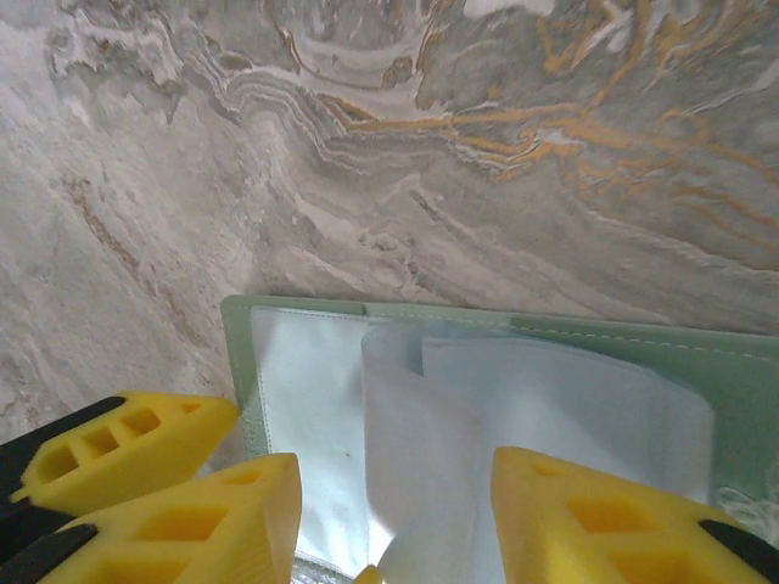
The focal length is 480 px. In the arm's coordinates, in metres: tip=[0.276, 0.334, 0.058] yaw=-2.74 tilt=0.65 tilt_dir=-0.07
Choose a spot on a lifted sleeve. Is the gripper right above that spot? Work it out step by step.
Lifted sleeve: pixel (414, 414)
Spot straight below the gripper: (475, 408)
Error right in the picture ≈ -0.019 m
Error up in the picture ≈ -0.006 m
Picture right, in the arm's axes = (cos(yaw), sin(yaw)) = (cos(-2.74), sin(-2.74)) = (-0.920, -0.391)
Picture up, in the arm's axes = (-sin(yaw), cos(yaw)) = (0.391, -0.920)
Move = error right × picture right + error up × picture up = -0.019 × (-0.920, -0.391) + (-0.006) × (0.391, -0.920) = (0.015, 0.013) m
New position = tip + move = (0.276, 0.334) + (0.015, 0.013) = (0.291, 0.347) m
Distance to move = √(0.015² + 0.013²) = 0.01985 m
Lined up (within 0.02 m)? 0.01985 < 0.02, so yes
